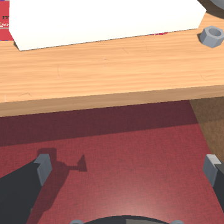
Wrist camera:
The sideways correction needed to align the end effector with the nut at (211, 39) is 0.109 meters right.
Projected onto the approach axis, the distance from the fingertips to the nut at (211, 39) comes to 0.145 meters.
